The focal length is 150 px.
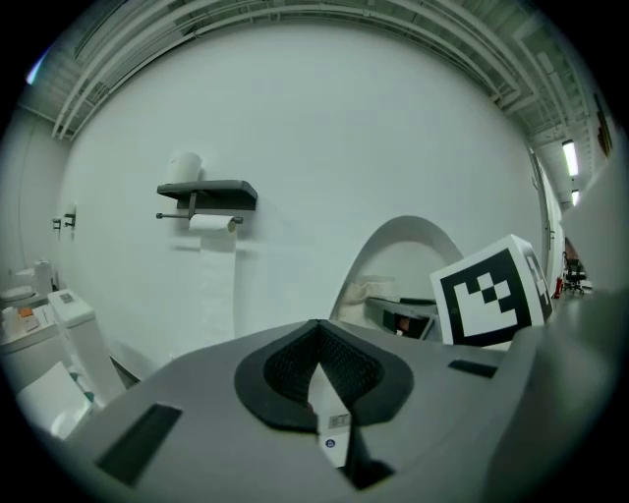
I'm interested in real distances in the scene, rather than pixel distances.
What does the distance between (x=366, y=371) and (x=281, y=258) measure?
0.35 m

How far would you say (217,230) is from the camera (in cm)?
28.4

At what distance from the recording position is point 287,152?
37.8cm

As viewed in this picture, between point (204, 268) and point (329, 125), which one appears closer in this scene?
point (204, 268)

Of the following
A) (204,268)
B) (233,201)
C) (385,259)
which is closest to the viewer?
(385,259)

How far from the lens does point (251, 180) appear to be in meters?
0.38

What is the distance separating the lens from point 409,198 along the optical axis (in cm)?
40.0

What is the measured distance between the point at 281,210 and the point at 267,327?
0.33 m

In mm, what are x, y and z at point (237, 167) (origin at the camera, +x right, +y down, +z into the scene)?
(-228, -243, 371)

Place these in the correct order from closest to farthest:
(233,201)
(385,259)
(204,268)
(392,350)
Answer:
(392,350) → (385,259) → (204,268) → (233,201)

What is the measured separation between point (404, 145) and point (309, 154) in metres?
0.33

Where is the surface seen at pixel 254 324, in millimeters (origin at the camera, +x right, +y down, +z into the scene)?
(-177, 215, 384)

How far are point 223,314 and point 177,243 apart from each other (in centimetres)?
27.8

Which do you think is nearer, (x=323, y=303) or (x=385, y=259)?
(x=385, y=259)

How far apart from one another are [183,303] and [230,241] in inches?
11.83

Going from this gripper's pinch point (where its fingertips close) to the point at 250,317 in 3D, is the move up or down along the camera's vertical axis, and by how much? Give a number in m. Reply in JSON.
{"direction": "down", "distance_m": 0.140}

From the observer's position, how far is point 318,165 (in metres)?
0.38

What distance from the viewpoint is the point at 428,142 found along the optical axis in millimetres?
401

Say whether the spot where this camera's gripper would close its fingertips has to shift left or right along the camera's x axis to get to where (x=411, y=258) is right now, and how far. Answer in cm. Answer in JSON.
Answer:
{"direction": "right", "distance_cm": 18.4}

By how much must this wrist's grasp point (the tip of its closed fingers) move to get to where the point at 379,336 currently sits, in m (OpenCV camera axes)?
(0.032, 0.000, -0.030)

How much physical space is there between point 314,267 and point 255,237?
0.18 m

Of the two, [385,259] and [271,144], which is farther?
[271,144]

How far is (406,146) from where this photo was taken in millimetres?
396

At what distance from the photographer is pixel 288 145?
0.38 m

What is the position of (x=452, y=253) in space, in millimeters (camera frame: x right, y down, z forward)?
(294, 8, 252)

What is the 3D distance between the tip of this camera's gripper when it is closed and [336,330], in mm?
19

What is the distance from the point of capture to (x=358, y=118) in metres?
0.39
